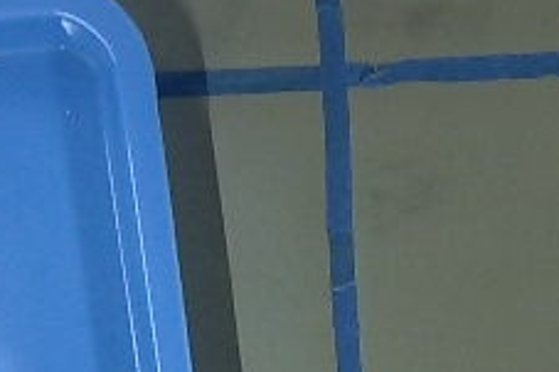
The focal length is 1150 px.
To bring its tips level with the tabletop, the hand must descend 31.3 cm.
